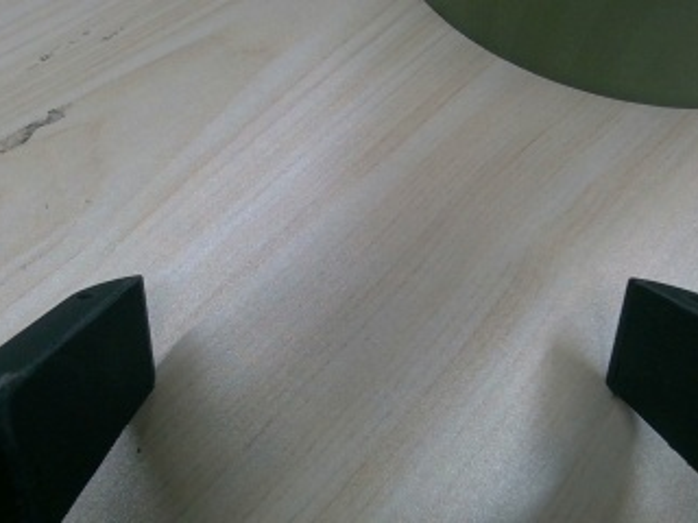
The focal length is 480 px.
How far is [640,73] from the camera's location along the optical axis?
0.125 metres

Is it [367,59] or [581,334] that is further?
[367,59]

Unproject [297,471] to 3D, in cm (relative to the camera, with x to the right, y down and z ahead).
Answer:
(-1.0, 4.0, 9.0)

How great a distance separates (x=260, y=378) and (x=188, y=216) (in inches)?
1.73

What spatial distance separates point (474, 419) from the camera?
9.5cm

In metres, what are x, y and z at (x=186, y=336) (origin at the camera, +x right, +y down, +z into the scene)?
(-0.035, 0.016, 0.101)

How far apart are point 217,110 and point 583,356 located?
11.0cm

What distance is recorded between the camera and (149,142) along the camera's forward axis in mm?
124

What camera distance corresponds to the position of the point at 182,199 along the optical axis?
116 millimetres

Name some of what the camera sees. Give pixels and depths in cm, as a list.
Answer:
- table (356, 271): 10.9 cm

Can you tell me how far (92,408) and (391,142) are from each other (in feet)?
0.303

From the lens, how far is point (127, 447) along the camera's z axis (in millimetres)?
90

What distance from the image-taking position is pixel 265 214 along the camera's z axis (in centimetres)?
11.5

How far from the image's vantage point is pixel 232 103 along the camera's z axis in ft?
0.429

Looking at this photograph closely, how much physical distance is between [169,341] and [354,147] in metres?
0.066

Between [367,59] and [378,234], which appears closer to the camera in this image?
[378,234]

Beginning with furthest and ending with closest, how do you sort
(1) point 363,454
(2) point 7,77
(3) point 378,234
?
(2) point 7,77
(3) point 378,234
(1) point 363,454

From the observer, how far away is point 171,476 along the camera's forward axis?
0.291 feet
